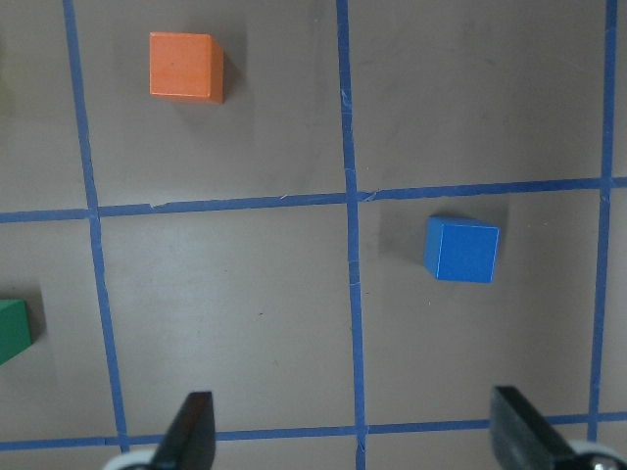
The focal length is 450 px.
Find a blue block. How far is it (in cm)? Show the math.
Position in the image: (460, 249)
Edges: (425, 246), (496, 253)
Span in the image = sqrt((496 - 425)**2 + (253 - 246)**2) = 71 px
Physical span ~ 6.4 cm
Distance from the camera = focal length * physical span / span in the image = 450 * 6.4 / 71 = 40.6 cm
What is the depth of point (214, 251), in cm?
43.4
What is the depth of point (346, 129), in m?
0.414
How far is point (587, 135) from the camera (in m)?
0.413
